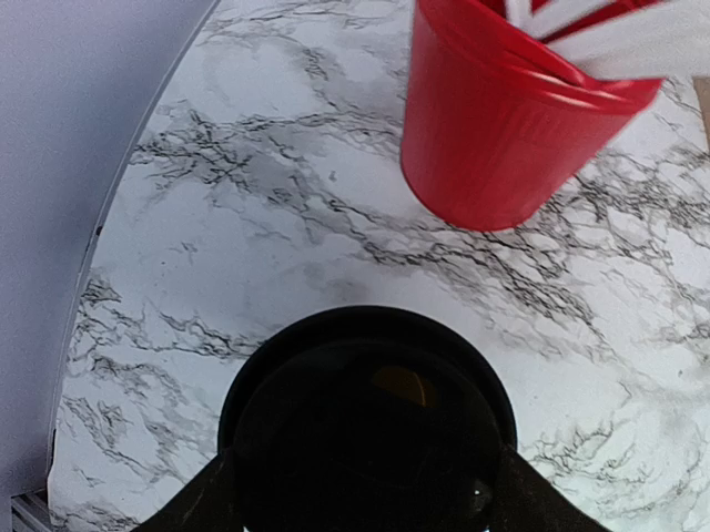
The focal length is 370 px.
The distance from the camera to the point at column 640, row 385 minus the distance to the point at column 432, row 471 comes out to 12 cm.
Looking through the camera, the point at column 378, row 428 is about 9 cm away.
In camera coordinates, the point at column 174, row 338 has a depth of 22 cm.
The distance from the camera to the point at column 56, row 430 is 22 cm.
The distance from the point at column 640, row 385 to the point at column 174, row 338 is 32 cm.
The distance from the camera to the point at column 219, row 349 comes out to 22 cm.
